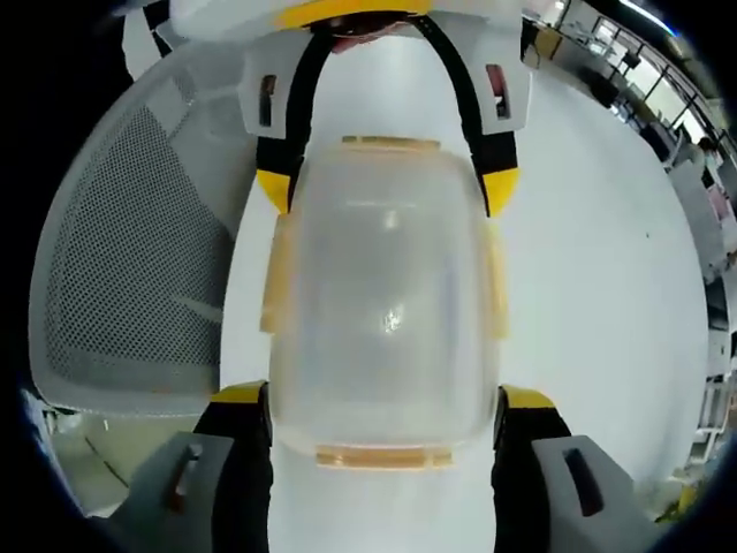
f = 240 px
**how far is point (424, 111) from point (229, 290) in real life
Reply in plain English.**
They're about 298 mm apart.

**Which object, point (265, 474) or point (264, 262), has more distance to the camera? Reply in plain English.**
Point (264, 262) is more distant.

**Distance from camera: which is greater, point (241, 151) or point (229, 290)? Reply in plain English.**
Point (241, 151), it's more distant.

